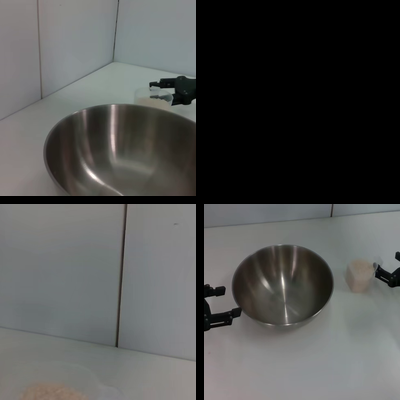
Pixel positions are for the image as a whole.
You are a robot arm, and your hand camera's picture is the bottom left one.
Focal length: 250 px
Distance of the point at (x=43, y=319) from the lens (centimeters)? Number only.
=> 46.5
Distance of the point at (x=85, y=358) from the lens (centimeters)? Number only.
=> 38.6
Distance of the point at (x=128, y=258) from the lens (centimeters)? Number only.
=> 39.2
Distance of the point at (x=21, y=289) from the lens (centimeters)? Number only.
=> 46.9
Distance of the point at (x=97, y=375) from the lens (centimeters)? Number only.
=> 33.8
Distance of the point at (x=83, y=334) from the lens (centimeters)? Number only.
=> 44.3
